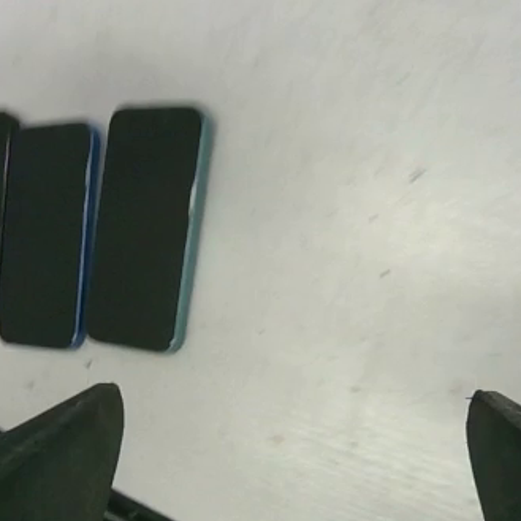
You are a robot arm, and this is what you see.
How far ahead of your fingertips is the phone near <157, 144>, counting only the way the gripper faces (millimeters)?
roughly 236 mm
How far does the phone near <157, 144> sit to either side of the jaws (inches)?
left by 3.4 in
